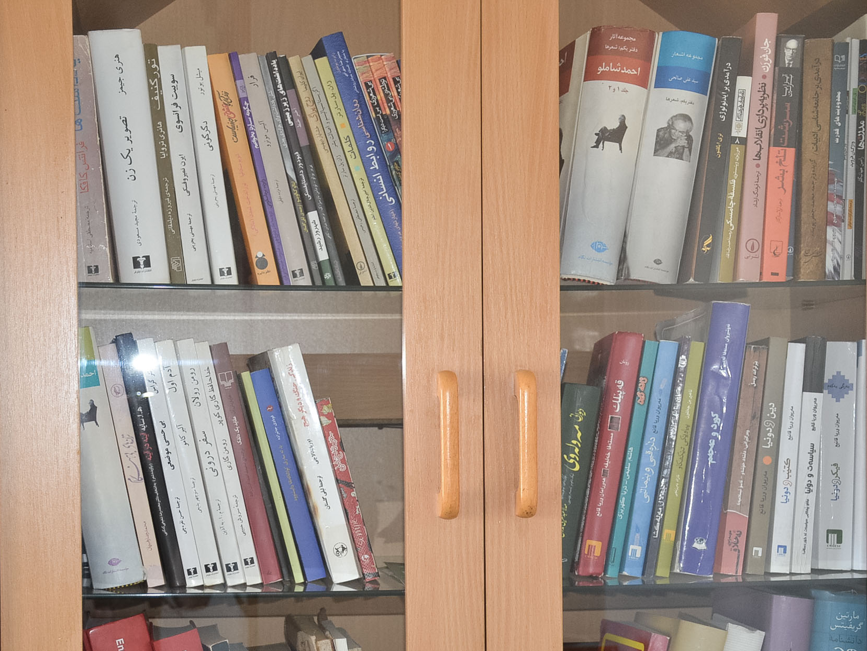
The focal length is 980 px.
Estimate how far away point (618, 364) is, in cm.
86.4
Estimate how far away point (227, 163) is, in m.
0.858
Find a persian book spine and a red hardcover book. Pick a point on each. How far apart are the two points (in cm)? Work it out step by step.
Persian book spine: at (604, 150), depth ~ 86.2 cm
Red hardcover book: at (607, 444), depth ~ 86.8 cm
Offset in the image plane ~ 25.8 cm
Depth offset = 86.8 - 86.2 = 0.6 cm
Total distance = sqrt(offset in the image plane**2 + depth offset**2) = sqrt(25.8**2 + 0.6**2) = 25.8 cm
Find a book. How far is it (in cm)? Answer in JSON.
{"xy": [104, 483], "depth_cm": 83.0}
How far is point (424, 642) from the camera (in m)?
0.829
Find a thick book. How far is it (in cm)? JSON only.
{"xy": [711, 440], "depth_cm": 87.4}
